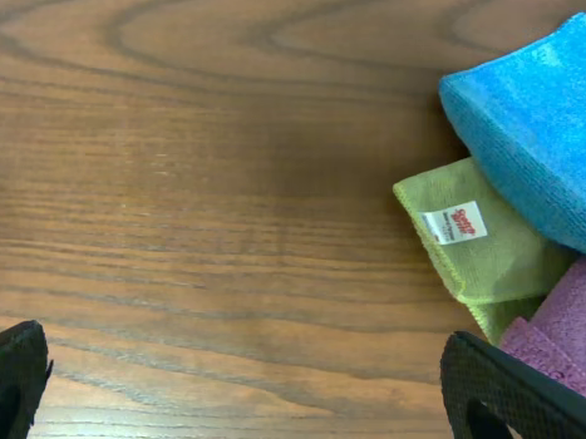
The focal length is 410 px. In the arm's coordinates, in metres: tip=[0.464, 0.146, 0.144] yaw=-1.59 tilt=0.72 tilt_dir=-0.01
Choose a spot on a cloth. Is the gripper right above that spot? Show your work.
Cloth: at (501, 269)
Going straight down, the gripper lands at: (246, 343)
Offset right in the picture: about 0.147 m
Offset up in the picture: about 0.042 m
Picture right, in the arm's axes = (cos(yaw), sin(yaw)) = (cos(-1.59), sin(-1.59)) = (-0.019, -1.000)
Picture up, in the arm's axes = (-sin(yaw), cos(yaw)) = (1.000, -0.019)
Move = offset right * picture right + offset up * picture up = 0.147 * (-0.019, -1.000) + 0.042 * (1.000, -0.019) = (0.039, -0.148) m
Goal = tip + move = (0.464, 0.146) + (0.039, -0.148) = (0.503, -0.002) m
Distance to move = sqrt(0.039^2 + (-0.148)^2) = 0.153 m
Lined up (within 0.02 m)? 0.153 >= 0.02, so no
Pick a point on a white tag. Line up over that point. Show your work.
White tag: at (456, 226)
Going straight down, the gripper lands at: (246, 343)
Offset right in the picture: about 0.123 m
Offset up in the picture: about 0.066 m
Picture right, in the arm's axes = (cos(yaw), sin(yaw)) = (cos(-1.59), sin(-1.59)) = (-0.019, -1.000)
Picture up, in the arm's axes = (-sin(yaw), cos(yaw)) = (1.000, -0.019)
Move = offset right * picture right + offset up * picture up = 0.123 * (-0.019, -1.000) + 0.066 * (1.000, -0.019) = (0.064, -0.124) m
Goal = tip + move = (0.464, 0.146) + (0.064, -0.124) = (0.528, 0.022) m
Distance to move = sqrt(0.064^2 + (-0.124)^2) = 0.140 m
Lined up to begin with (within 0.02 m)? 0.140 >= 0.02, so no
